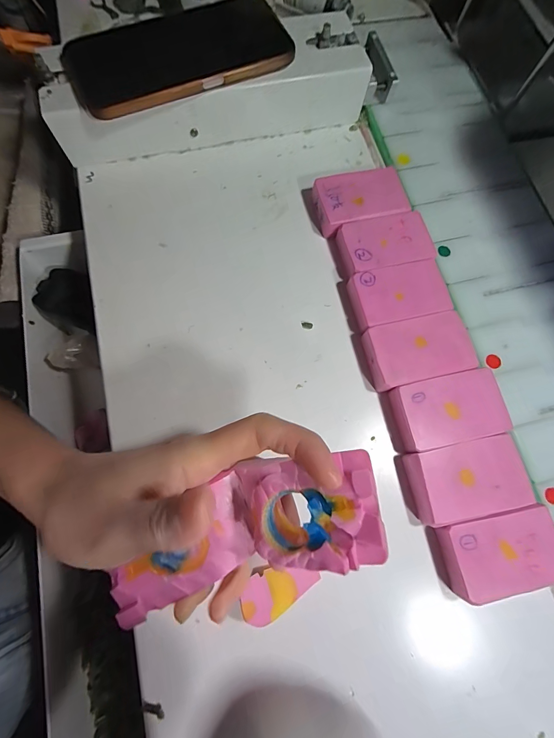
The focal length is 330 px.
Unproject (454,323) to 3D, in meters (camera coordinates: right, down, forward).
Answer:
(0.127, -0.033, 0.235)

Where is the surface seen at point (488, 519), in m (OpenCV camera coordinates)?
(0.129, 0.092, 0.201)

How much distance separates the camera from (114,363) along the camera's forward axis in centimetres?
23.0

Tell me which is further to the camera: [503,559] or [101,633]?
[101,633]

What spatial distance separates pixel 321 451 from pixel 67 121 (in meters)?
0.296

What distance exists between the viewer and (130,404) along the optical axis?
0.710 ft

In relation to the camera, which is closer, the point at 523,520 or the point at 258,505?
the point at 258,505

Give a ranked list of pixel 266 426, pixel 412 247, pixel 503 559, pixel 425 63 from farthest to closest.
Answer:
pixel 425 63
pixel 412 247
pixel 503 559
pixel 266 426

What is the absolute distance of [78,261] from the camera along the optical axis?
1.058ft

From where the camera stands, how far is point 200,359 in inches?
9.27

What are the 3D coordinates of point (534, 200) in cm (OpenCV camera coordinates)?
(22.4, -14.7, 28.6)

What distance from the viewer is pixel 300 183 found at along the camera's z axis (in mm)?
285

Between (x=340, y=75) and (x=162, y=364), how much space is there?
27.2 cm

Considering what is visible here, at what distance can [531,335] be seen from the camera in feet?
0.814

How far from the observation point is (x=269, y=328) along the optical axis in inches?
9.77

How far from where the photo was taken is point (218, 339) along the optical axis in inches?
9.51

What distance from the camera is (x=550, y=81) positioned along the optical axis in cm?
33.9

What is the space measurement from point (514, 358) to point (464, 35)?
373mm

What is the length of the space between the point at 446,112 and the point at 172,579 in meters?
0.421

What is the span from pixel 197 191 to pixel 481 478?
0.304 m

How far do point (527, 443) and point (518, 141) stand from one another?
0.290 m

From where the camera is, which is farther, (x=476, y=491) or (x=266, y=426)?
(x=476, y=491)

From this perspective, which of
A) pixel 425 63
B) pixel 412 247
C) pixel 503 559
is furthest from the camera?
pixel 425 63
